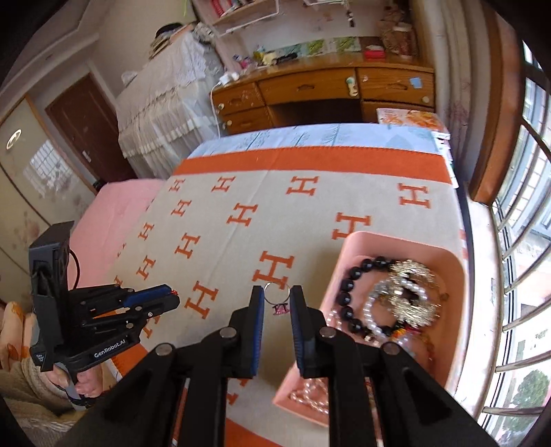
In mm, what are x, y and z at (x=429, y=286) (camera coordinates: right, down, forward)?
(156, 50, 169)

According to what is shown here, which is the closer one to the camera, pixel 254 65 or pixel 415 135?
pixel 415 135

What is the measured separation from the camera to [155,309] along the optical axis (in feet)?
0.572

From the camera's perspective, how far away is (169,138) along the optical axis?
1.325 m

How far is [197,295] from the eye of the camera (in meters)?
0.272

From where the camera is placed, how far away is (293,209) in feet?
1.002

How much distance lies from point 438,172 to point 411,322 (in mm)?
252

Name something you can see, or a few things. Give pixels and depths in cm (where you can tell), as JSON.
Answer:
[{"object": "pink stone", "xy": [277, 298]}, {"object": "lace-covered cabinet", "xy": [165, 103]}, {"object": "pink sheet", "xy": [117, 206], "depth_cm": 96.8}, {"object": "pink jewelry box", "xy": [454, 268], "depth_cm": 14.7}]

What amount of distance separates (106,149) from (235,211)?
11.304ft

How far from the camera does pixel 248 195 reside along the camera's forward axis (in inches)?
14.22

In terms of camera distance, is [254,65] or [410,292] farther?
[254,65]

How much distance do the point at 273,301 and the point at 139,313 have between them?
145 mm

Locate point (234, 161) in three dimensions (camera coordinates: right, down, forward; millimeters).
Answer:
(-96, -174, 454)

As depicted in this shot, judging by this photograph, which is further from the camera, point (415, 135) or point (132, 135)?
point (132, 135)

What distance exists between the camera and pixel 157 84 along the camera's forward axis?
42.47 inches

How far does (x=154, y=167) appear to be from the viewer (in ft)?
5.512

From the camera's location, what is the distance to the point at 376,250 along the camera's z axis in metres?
0.204

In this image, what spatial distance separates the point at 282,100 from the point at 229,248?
36.63 inches
